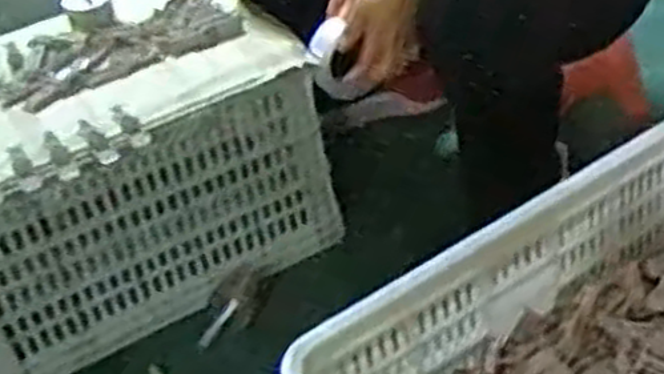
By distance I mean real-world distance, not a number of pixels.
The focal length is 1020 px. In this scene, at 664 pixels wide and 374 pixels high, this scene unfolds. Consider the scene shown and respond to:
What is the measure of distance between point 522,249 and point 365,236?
0.530 metres

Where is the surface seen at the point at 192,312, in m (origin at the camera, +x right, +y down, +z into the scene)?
(-0.192, 0.173, 1.449)

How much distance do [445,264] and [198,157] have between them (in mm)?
486

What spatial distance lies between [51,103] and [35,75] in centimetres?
6.4

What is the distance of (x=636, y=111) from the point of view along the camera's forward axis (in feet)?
4.651

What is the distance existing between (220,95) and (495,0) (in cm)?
36.4

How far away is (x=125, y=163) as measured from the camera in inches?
49.87

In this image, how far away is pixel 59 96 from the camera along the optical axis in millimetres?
1352

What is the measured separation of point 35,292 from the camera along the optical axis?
1.332 m

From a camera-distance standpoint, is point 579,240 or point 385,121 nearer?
point 579,240

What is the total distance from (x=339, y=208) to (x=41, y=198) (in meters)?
0.418

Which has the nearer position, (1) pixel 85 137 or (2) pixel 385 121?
(1) pixel 85 137

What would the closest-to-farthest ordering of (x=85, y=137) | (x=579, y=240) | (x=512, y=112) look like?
(x=579, y=240) → (x=85, y=137) → (x=512, y=112)

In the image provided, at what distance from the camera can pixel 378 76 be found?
1.297 m

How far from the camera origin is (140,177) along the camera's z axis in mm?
1291

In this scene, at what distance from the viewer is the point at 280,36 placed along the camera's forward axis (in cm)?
140.7

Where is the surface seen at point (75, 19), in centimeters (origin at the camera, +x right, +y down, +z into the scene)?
(-35.6, -23.4, 146.9)

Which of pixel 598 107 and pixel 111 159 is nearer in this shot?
pixel 111 159

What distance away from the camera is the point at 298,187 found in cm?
142.4

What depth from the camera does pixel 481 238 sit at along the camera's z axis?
37.35 inches

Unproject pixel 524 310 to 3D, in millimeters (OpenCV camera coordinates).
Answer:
(189, 121, 991)

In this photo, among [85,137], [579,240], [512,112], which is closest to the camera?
[579,240]

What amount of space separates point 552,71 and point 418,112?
7.64 inches
